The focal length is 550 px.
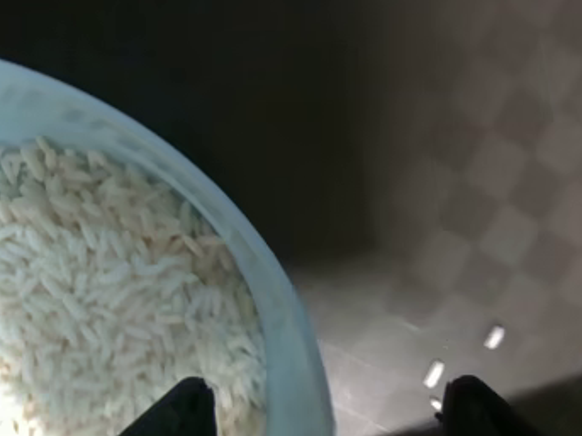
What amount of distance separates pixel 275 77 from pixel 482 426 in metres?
0.08

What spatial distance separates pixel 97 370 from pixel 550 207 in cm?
10.7

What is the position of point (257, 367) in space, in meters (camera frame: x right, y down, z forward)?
(-0.006, 0.029, 0.108)

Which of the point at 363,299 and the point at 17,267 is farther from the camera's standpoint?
the point at 363,299

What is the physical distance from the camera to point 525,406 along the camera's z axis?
0.14 meters

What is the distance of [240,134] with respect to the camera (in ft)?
0.40

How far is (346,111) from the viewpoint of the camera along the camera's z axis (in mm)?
122

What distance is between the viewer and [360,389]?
13.4cm

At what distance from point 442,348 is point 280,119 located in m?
0.07

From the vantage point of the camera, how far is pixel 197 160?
0.399 ft

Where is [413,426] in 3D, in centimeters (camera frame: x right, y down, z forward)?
(3.1, 5.2, 13.7)

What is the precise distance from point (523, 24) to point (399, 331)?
77mm

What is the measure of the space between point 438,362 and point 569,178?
54mm

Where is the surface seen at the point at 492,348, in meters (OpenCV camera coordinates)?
(0.050, 0.033, 0.134)

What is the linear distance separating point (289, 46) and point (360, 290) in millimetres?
58

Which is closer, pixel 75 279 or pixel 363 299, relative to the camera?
pixel 75 279

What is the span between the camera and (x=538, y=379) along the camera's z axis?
13.7cm

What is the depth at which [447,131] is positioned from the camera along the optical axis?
0.12m

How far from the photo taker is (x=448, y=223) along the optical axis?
128 mm

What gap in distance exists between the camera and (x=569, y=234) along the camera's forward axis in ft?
0.43
